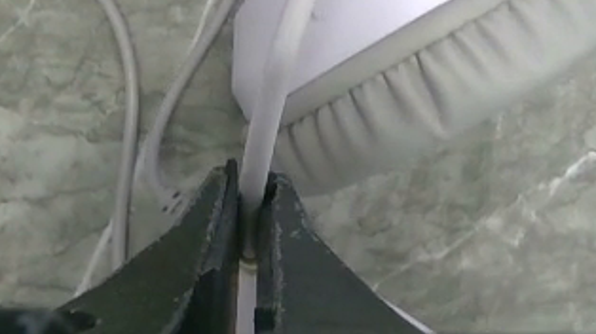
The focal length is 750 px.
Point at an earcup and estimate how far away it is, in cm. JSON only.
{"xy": [409, 103], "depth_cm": 15.0}
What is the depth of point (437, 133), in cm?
15.2
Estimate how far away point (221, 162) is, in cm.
22.4
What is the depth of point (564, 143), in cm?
29.9
